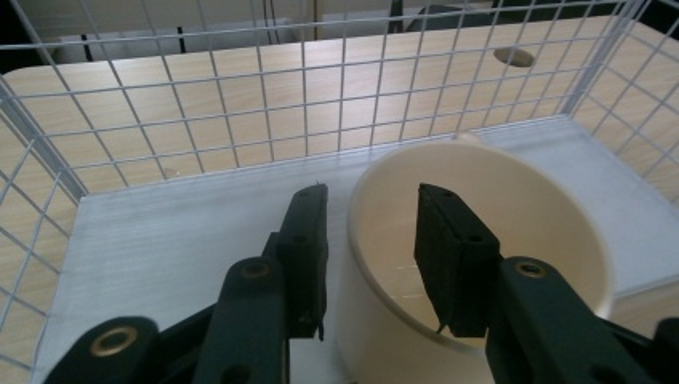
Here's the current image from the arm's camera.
Prompt: Checking: how far is the cup located at (542, 220) from my camera right now? Answer in inches.
Response: 5.4

Prompt: How far away from the viewer does pixel (631, 100) sit? Answer in inches.
Response: 14.3

Prompt: I'd like the distance from the camera to pixel (479, 194). Answer in inches.
Response: 6.0

